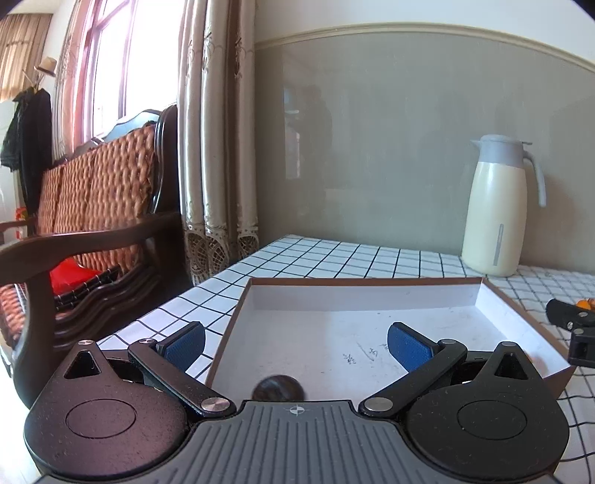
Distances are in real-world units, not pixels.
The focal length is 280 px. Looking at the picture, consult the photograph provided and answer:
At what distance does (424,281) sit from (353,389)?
192 millimetres

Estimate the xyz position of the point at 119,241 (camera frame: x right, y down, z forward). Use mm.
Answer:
(-421, -39, 561)

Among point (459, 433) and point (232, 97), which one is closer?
point (459, 433)

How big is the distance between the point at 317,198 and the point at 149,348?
649mm

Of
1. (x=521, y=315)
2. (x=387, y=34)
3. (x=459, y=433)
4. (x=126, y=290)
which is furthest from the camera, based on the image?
(x=126, y=290)

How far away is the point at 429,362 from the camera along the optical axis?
7.9 cm

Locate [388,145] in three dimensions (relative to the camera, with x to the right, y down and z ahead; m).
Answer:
(0.211, -0.262, 0.589)

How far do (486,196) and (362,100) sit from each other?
1.193 ft

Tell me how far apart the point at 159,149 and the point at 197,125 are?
0.176 m

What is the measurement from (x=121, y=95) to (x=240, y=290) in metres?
1.367

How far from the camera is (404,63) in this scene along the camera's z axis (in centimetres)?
50.8

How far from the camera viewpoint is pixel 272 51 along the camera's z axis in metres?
0.625

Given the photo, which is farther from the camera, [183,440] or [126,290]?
[126,290]

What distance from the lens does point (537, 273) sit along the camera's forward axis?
452 mm

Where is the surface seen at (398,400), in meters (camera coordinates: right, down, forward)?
(0.026, 0.037, 0.062)

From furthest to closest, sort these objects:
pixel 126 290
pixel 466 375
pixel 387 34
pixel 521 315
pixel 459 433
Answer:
pixel 126 290
pixel 387 34
pixel 521 315
pixel 466 375
pixel 459 433

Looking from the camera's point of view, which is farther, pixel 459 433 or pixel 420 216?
pixel 420 216

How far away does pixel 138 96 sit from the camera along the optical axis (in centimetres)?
102.9

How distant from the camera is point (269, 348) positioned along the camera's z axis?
287 millimetres

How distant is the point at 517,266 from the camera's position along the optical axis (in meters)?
0.449

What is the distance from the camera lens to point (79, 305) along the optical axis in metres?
0.530

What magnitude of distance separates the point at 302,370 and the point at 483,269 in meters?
0.423

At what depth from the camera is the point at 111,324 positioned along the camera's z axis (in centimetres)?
57.3
